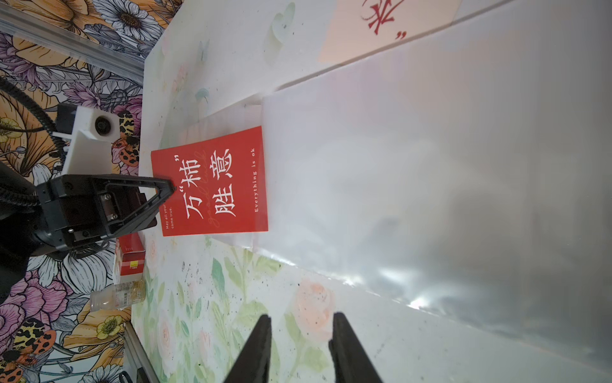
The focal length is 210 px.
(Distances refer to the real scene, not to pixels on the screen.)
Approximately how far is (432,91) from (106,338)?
0.930 metres

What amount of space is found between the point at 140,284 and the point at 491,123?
67.2cm

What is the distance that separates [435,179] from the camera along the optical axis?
0.405ft

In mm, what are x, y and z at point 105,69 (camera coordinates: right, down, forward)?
(-545, -343, 600)

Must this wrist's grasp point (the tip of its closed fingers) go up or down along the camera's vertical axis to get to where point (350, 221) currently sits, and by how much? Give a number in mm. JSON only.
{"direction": "up", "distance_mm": 36}

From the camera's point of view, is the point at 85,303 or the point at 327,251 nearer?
the point at 327,251

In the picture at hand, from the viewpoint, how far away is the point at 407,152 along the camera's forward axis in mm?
134

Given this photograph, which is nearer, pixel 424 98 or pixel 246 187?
pixel 424 98

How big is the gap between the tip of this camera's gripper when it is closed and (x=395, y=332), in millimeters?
79

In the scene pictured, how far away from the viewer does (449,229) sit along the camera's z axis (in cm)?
11.8

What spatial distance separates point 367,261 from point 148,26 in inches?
26.18

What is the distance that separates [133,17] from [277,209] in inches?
22.76

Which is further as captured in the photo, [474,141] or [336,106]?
[336,106]

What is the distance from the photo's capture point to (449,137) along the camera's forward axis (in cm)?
12.0

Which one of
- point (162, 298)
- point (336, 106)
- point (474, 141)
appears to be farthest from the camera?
point (162, 298)

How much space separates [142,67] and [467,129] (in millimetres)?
832

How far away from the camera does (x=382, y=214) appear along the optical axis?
143 mm

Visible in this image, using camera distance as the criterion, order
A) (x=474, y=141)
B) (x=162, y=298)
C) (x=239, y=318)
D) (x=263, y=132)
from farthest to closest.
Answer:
1. (x=162, y=298)
2. (x=239, y=318)
3. (x=263, y=132)
4. (x=474, y=141)

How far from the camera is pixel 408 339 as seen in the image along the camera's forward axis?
0.132 m

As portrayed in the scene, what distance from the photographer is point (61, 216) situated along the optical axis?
209 millimetres

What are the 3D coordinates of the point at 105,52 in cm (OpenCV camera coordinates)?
(-52.3, -37.0, 57.5)

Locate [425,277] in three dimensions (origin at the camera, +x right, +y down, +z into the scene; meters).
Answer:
(0.073, 0.043, 0.126)

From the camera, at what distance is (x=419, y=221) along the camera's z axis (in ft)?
0.420

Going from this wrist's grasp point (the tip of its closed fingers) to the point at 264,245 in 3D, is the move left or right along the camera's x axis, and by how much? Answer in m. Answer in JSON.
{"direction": "left", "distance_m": 0.037}

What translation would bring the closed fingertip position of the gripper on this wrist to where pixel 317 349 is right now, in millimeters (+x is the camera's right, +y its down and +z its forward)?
(14, 64, 83)

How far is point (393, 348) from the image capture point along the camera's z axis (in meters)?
0.138

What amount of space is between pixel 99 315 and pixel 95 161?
608mm
